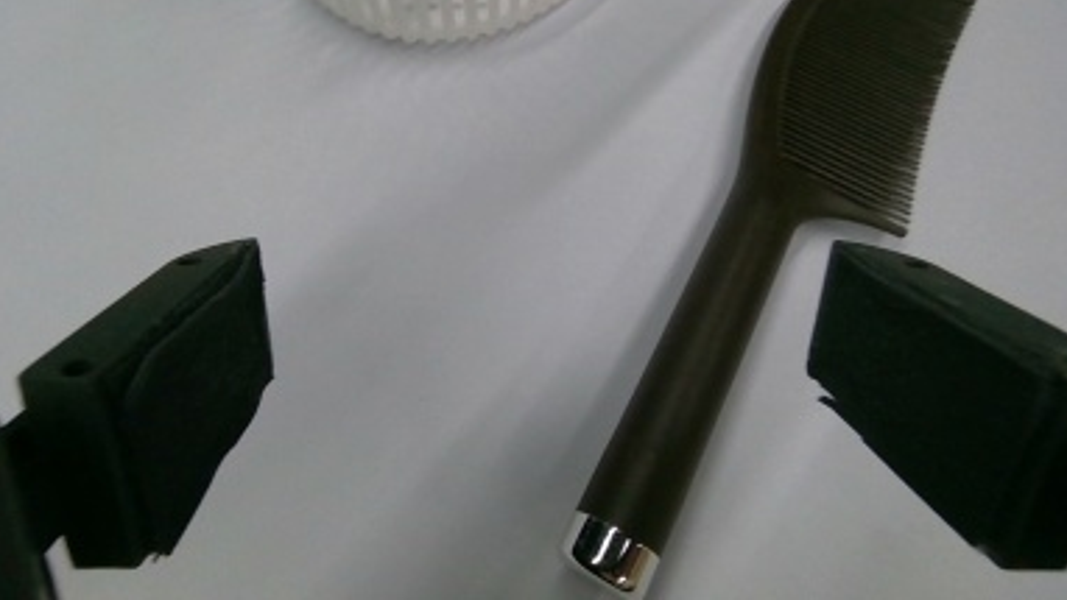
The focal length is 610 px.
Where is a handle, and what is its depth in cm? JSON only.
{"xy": [629, 503], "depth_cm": 12.1}
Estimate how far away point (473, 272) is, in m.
0.161
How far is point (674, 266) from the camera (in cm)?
16.1
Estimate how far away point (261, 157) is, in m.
0.178
